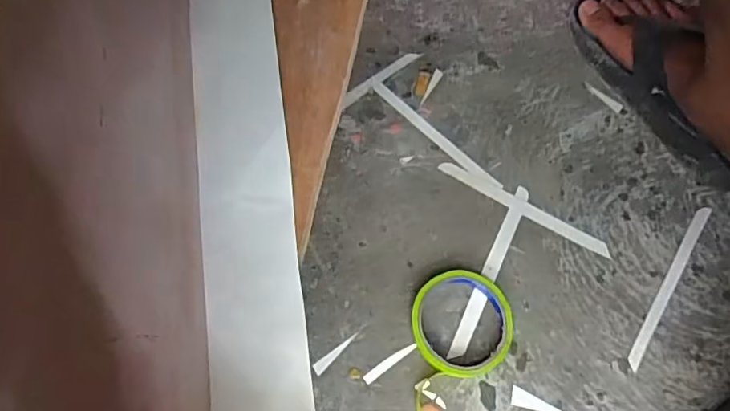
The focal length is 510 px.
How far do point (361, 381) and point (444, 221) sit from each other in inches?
6.76

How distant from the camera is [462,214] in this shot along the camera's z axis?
0.513 metres

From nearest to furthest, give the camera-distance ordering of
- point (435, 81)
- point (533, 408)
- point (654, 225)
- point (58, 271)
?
point (58, 271)
point (533, 408)
point (654, 225)
point (435, 81)

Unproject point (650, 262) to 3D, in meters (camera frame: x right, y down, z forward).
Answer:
(0.275, 0.054, 0.494)

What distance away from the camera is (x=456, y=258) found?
0.498 metres

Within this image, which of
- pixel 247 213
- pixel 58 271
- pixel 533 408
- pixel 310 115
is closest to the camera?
pixel 58 271

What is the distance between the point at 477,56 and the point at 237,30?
35.8 cm

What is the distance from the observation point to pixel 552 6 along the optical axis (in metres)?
0.603

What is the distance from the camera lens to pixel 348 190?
52.5cm

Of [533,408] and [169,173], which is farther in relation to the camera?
[533,408]

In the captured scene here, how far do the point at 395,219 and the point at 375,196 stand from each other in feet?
0.105

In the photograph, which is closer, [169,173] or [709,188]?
[169,173]

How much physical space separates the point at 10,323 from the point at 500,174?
0.460m

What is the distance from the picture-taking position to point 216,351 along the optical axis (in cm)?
22.9

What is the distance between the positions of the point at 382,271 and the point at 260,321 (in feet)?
0.875

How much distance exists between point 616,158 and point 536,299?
177 millimetres

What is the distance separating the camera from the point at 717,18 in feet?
1.208

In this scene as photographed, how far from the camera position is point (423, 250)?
50.0 cm

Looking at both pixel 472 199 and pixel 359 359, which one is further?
pixel 472 199

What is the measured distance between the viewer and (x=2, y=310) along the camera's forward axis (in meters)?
0.136

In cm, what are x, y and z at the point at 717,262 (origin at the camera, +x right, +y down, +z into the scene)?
(33.9, 5.5, 49.4)

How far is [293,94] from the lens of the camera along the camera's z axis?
0.932 feet

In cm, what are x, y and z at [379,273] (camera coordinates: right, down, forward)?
(1.4, 6.5, 49.3)
